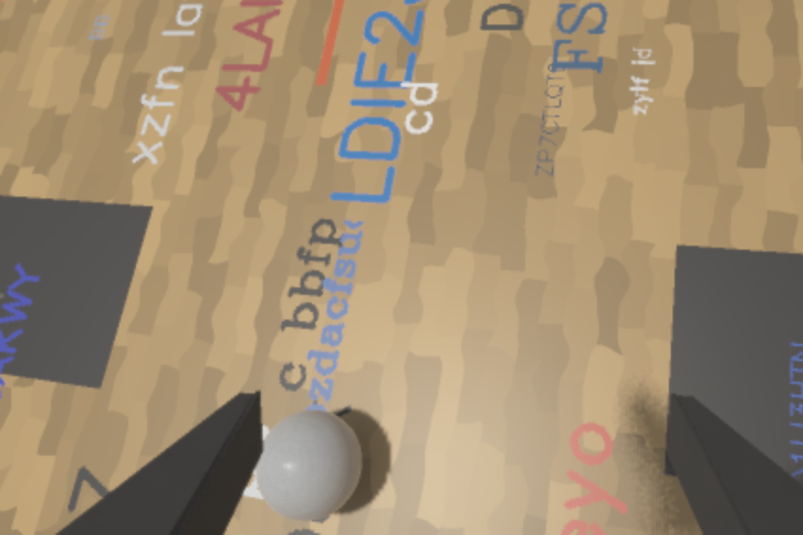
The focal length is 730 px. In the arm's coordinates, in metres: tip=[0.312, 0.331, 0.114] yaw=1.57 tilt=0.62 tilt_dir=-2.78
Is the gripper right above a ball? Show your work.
Ball: pixel (308, 465)
Spot straight below the gripper: (573, 434)
Gap right in the image ≈ -0.082 m
Gap up in the image ≈ -0.010 m
Image right, in the arm's axes = (cos(yaw), sin(yaw)) = (cos(1.57), sin(1.57)) = (0.001, 1.000)
Image up, in the arm's axes = (-sin(yaw), cos(yaw)) = (-1.000, 0.001)
Move = gap right × image right + gap up × image up = -0.082 × (0.001, 1.000) + (-0.010) × (-1.000, 0.001) = (0.010, -0.082) m
Target = tip + move = (0.312, 0.331) + (0.010, -0.082) = (0.322, 0.249) m
Length of the move = √(0.010² + (-0.082)²) = 0.083 m
Lined up (within 0.02 m)? 0.083 ≥ 0.02, so no
